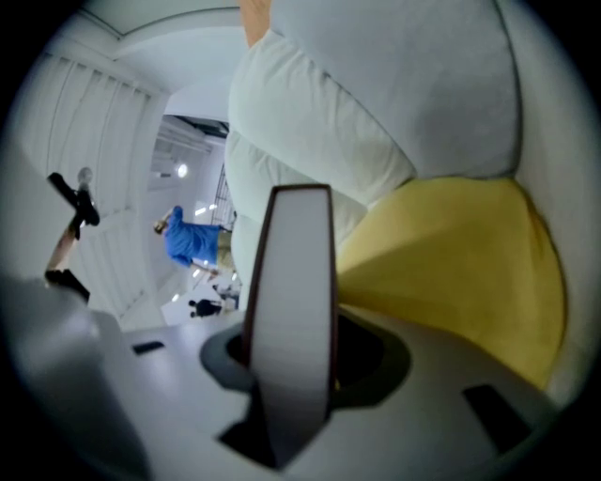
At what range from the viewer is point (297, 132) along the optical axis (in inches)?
6.50

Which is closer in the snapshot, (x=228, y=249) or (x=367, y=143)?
(x=367, y=143)

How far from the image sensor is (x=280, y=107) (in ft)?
0.47

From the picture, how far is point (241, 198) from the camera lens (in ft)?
1.03

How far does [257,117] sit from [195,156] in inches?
325.22

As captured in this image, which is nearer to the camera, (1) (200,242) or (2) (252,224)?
(2) (252,224)

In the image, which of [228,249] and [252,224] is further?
[228,249]

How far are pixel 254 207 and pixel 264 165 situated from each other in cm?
9.9

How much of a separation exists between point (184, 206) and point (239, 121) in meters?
8.12

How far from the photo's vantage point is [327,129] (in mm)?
146

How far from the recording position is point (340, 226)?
261 mm

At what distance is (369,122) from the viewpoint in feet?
0.41

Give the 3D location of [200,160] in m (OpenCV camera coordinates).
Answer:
(-5.305, -3.963, 5.792)

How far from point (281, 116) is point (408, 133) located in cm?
15.7

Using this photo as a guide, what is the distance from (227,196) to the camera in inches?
262.41

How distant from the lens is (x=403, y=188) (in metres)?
0.17

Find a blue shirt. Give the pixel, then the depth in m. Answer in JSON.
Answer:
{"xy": [187, 240], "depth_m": 1.220}

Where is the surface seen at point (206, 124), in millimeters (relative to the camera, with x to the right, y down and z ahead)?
(-3602, -4166, 3768)

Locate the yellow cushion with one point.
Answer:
(450, 271)
